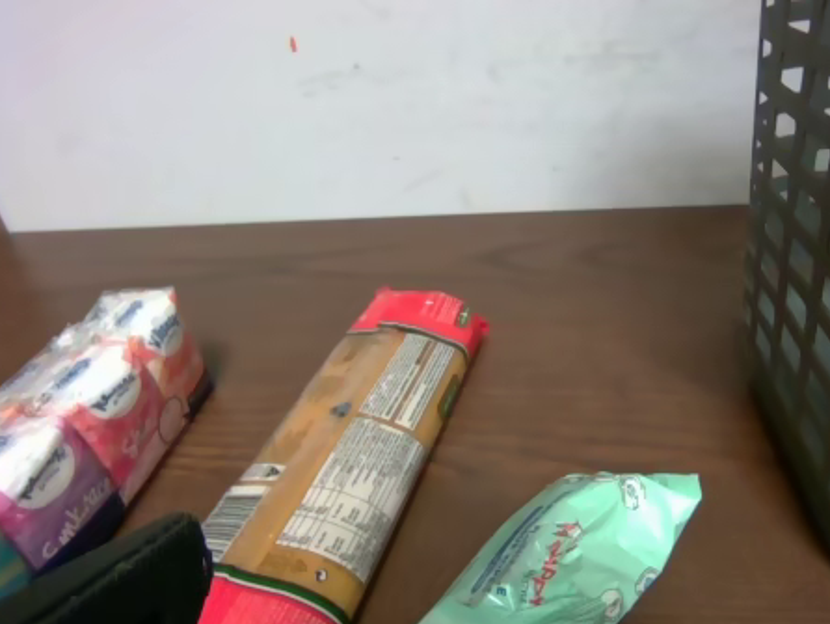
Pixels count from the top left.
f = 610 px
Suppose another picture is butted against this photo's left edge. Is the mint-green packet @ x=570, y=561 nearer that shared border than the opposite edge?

no

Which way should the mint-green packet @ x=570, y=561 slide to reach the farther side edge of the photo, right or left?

left

